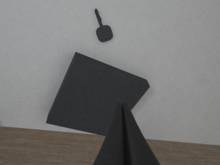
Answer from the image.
Operator: How far would my fingertips travel in a straight line to get to the key, in cm?
Robot: 17.7 centimetres
Operator: How far are the fingers' ends from the box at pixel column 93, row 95, in cm?
Robot: 19.9 centimetres
